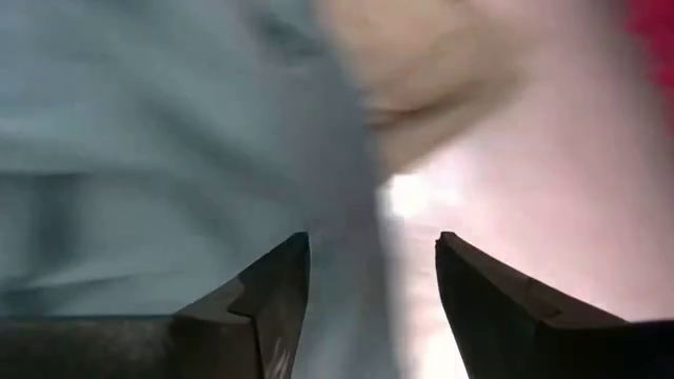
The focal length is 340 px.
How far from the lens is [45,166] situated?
0.585ft

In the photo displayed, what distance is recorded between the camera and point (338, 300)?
19.4 centimetres

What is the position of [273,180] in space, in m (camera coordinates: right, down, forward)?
(-0.036, -0.006, 0.189)

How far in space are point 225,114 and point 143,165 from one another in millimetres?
53

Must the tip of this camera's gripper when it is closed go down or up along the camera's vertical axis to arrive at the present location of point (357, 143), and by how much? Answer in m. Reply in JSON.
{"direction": "up", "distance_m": 0.047}

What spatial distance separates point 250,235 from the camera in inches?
7.47

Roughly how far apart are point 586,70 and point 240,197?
0.233m

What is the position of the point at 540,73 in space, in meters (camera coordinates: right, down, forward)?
(0.132, -0.077, 0.219)

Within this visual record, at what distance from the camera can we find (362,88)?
20.2 cm

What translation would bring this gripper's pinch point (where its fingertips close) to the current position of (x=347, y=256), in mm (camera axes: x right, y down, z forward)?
(-5, 20, 90)

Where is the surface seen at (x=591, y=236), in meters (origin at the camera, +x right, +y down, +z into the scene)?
(0.160, 0.029, 0.213)

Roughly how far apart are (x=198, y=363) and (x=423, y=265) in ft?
0.616

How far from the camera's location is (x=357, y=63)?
7.95 inches

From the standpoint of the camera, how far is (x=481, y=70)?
21.8cm

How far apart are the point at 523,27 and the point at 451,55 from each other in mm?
54

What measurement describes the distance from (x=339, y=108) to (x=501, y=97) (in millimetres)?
107

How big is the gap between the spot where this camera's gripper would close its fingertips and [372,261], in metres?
0.100

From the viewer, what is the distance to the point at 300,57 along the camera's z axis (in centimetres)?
19.5

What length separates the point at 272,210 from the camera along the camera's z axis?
19.1 centimetres

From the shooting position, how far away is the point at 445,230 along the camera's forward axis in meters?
0.214

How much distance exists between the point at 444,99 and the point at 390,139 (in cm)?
4.4

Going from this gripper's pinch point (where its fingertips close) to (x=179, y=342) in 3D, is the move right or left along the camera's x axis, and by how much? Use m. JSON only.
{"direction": "left", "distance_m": 0.027}
